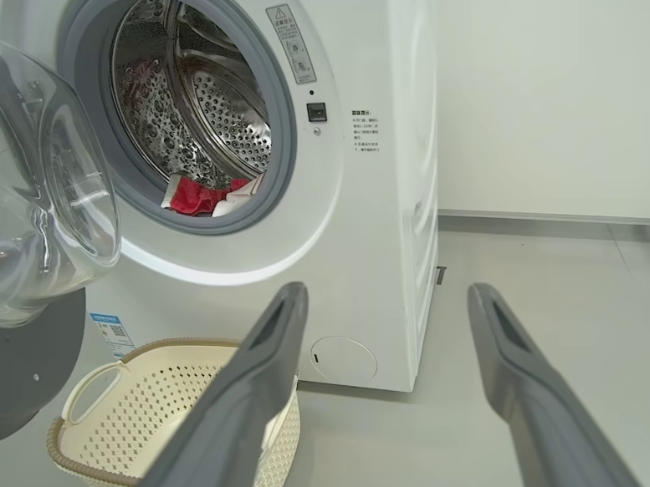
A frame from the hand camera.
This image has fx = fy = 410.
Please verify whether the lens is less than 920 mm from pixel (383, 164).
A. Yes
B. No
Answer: A.
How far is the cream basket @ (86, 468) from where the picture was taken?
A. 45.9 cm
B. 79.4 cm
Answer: A.
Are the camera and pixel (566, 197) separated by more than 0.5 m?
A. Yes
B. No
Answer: A.
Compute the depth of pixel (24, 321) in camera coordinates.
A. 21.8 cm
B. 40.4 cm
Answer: B.
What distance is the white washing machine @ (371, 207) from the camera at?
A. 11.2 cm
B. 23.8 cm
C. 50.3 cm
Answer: C.
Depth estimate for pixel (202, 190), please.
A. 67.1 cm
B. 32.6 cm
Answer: A.
